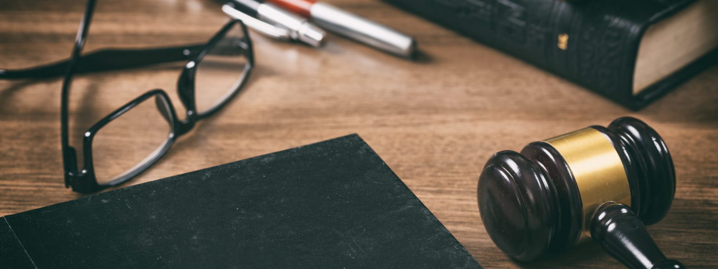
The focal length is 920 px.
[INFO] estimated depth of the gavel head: 11.5 inches
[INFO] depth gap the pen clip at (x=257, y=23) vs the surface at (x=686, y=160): 4.1 inches
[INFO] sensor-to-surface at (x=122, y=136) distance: 14.7 inches
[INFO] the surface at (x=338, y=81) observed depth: 16.3 inches
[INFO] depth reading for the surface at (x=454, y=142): 14.5 inches
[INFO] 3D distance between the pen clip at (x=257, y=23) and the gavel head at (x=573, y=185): 8.5 inches
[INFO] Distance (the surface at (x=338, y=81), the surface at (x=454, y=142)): 2.8 inches
